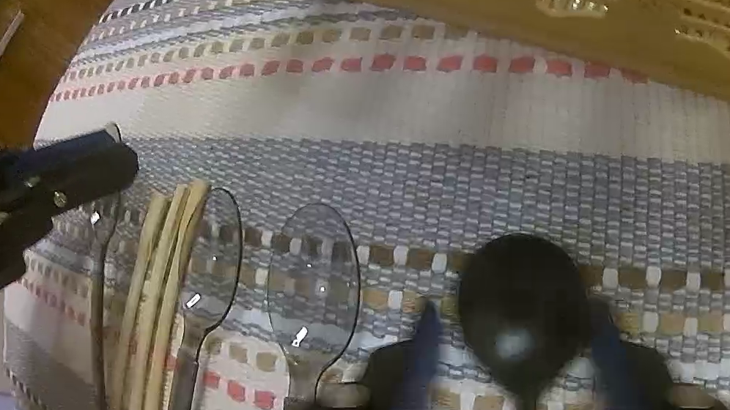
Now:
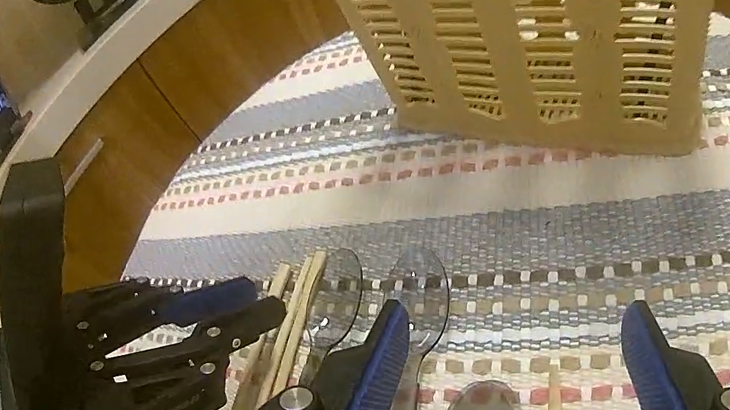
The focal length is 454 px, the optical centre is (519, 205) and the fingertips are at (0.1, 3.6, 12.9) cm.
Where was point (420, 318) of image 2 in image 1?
[322, 303]
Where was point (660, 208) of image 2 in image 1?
[701, 183]
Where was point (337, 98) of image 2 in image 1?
out of view
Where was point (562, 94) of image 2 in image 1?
out of view
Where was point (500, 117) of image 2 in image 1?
out of view
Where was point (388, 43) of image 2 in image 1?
out of view
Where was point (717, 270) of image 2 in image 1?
out of view
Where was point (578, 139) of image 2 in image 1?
[593, 47]
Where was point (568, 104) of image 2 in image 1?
out of view
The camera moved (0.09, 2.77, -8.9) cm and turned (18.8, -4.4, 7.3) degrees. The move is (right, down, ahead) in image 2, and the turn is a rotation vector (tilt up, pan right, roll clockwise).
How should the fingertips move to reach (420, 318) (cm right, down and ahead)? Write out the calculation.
Match in image 1: (322, 303)
Lens distortion: significant, but it mostly cancels in the depth
Without the rotation = (322, 303) rotated by (-18.8, 4.4, -7.3) degrees = (363, 498)
Parallax in y = 498 - 318 = 180 px
Pixels from centre = 498 - 205 = 293 px
Depth = (focal length * move down - pixels from centre * move ahead) / parallax = (454 * 2.77 - 293 * (-8.9)) / 180 = (1257.58 - (-2607.7)) / 180 = 3865.28 / 180 = 21.5 cm
Right of the camera: about -4.9 cm
Down from the camera: about 5.6 cm
From the fingertips = (right, down, depth) - fingertips = (-4.9, 5.6, 21.5) - (0.1, 3.6, 12.9) = (-5.0, 2.0, 8.6) cm
If I closed now, would that point be between the fingertips? no
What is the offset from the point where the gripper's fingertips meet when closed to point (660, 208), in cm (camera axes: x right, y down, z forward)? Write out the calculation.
Match in image 1: (701, 183)
Lens distortion: small
Without the rotation = (701, 183) rotated by (-18.8, 4.4, -7.3) degrees = (755, 309)
Parallax in y = 309 - 208 = 101 px
Pixels from centre = 309 - 205 = 104 px
Depth = (focal length * move down - pixels from centre * move ahead) / parallax = (454 * 2.77 - 104 * (-8.9)) / 101 = (1257.58 - (-925.6)) / 101 = 2183.18 / 101 = 21.6 cm
Right of the camera: about 6.9 cm
Down from the camera: about 0.1 cm
From the fingertips = (right, down, depth) - fingertips = (6.9, 0.1, 21.6) - (0.1, 3.6, 12.9) = (6.8, -3.5, 8.7) cm
If I closed now, would that point be between the fingertips? no
